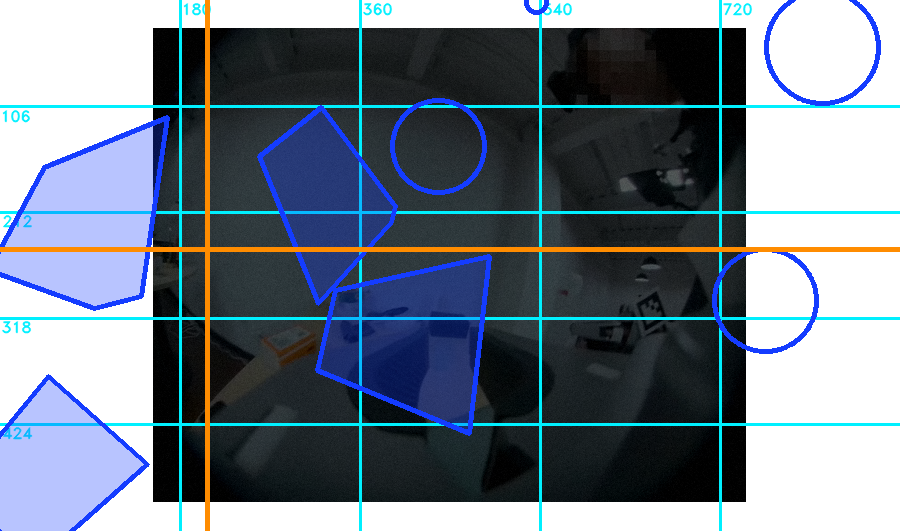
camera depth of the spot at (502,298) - 1190 mm
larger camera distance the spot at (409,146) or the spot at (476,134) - the spot at (476,134)
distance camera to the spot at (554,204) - 1226 mm
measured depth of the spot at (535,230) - 1084 mm
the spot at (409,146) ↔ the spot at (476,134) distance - 723 mm
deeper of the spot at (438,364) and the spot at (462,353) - the spot at (462,353)
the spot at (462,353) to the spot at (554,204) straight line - 1635 mm
